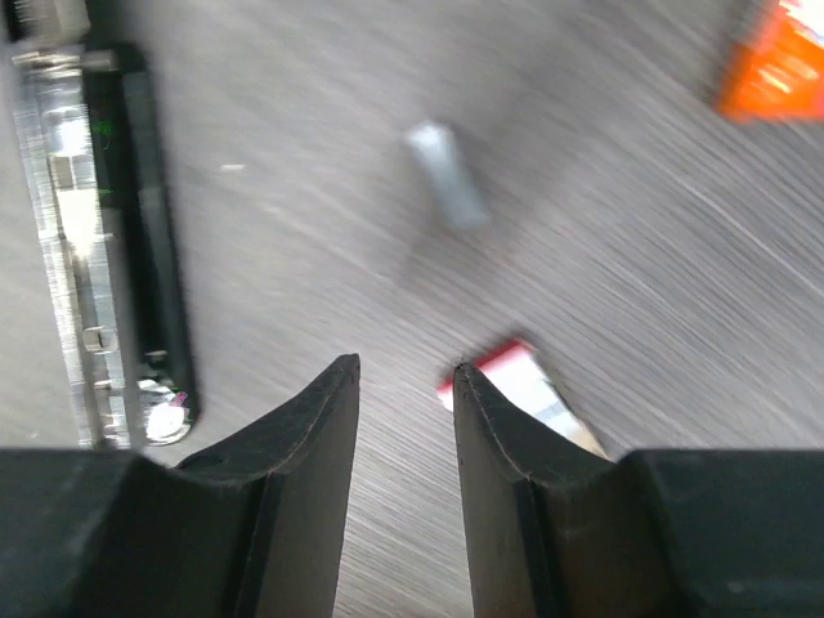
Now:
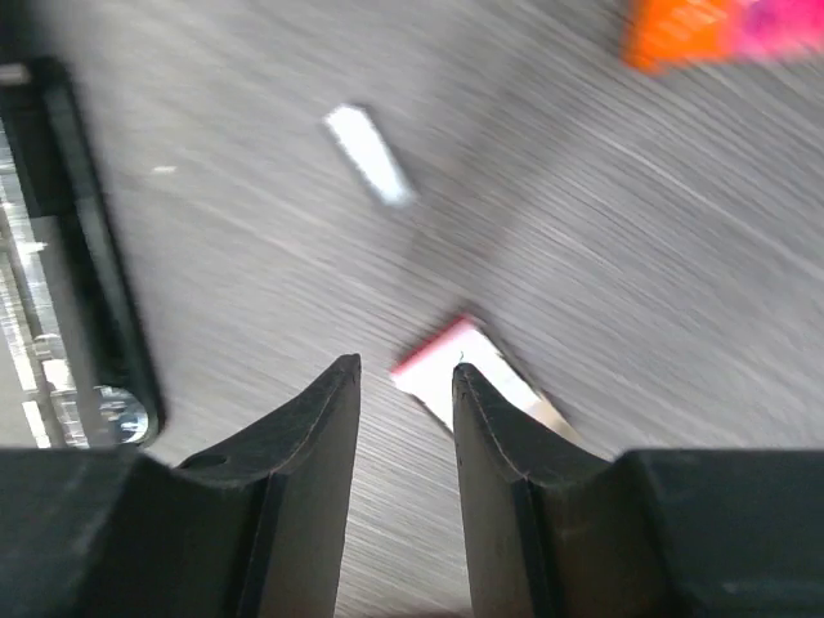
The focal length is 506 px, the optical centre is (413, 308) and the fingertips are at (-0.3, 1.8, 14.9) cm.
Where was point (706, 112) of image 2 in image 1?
[784, 167]
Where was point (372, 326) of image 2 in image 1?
[424, 343]
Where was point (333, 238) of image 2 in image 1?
[396, 252]
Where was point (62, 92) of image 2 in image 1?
[140, 80]
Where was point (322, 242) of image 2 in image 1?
[384, 255]
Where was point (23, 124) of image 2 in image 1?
[105, 111]
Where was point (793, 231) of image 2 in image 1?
out of view
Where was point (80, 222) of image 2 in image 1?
[141, 213]
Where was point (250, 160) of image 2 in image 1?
[322, 166]
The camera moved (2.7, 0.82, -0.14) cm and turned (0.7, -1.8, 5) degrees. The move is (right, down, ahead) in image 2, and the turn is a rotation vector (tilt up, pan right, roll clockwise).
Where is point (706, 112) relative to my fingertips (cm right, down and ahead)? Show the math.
Same point in image 1: (784, 167)
Lens distortion: small
Corrected for the turn = (784, 167) rotated by (-0.7, 1.8, -5) degrees = (794, 137)
Shift in x = 794 − 706 = 88 px
Pixels from centre = 794 − 413 = 381 px
Depth = (focal length × move right − pixels from centre × move ahead) / shift = (506 × 2.7 − 381 × (-0.14)) / 88 = (1366.2 − (-53.34)) / 88 = 1419.54 / 88 = 16.1 cm
Right of the camera = (x − centre x) × depth / focal length = (706 − 413) × 16.1 / 506 = 9.3 cm
Down from the camera = (y − centre y) × depth / focal length = (112 − 308) × 16.1 / 506 = -6.2 cm
From the fingertips = (right, down, depth) − fingertips = (9.3, -6.2, 16.1) − (-0.3, 1.8, 14.9) = (9.6, -8.0, 1.2) cm
Between the fingers? no
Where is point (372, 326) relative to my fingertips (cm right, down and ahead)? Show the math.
Same point in image 1: (424, 343)
Lens distortion: small
Corrected for the turn = (424, 343) rotated by (-0.7, 1.8, -5) degrees = (443, 347)
Shift in x = 443 − 372 = 71 px
Pixels from centre = 443 − 413 = 30 px
Depth = (focal length × move right − pixels from centre × move ahead) / shift = (506 × 2.7 − 30 × (-0.14)) / 71 = (1366.2 − (-4.2)) / 71 = 1370.4 / 71 = 19.3 cm
Right of the camera = (x − centre x) × depth / focal length = (372 − 413) × 19.3 / 506 = -1.6 cm
Down from the camera = (y − centre y) × depth / focal length = (326 − 308) × 19.3 / 506 = 0.7 cm
From the fingertips = (right, down, depth) − fingertips = (-1.6, 0.7, 19.3) − (-0.3, 1.8, 14.9) = (-1.3, -1.1, 4.4) cm
Between the fingers? no
